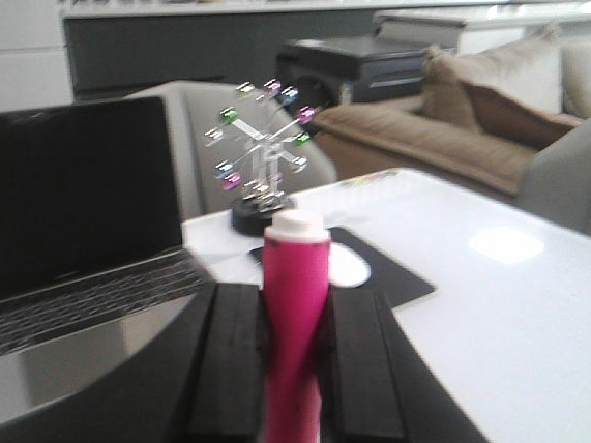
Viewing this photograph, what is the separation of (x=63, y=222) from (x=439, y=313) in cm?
44.9

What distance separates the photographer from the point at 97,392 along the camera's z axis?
7.3 centimetres

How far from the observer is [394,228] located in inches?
30.38

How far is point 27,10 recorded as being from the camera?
97.91 inches

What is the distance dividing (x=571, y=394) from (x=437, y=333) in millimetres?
132

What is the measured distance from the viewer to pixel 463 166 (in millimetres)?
1352

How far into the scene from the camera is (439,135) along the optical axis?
144.6 centimetres

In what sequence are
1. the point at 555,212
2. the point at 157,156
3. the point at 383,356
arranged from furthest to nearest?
the point at 555,212 → the point at 157,156 → the point at 383,356

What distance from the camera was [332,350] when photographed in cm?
9.1

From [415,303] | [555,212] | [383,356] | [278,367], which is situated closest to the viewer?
[383,356]

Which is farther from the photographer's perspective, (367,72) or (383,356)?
(367,72)

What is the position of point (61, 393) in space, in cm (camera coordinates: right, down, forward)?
(-20.4, 15.0, 45.1)

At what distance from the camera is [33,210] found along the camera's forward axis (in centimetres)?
58.2

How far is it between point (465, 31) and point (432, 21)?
184 millimetres

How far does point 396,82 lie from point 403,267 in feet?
4.778

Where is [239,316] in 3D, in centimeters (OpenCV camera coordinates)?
(-1.1, 1.9, 10.1)

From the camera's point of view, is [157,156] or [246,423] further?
[157,156]

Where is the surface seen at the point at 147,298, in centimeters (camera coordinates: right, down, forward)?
(-16.8, 8.7, 58.0)

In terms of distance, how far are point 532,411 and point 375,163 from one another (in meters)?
1.188

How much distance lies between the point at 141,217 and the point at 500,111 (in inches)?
43.23

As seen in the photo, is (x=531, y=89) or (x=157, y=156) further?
(x=531, y=89)

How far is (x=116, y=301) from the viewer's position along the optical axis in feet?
1.888

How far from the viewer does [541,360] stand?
510 mm
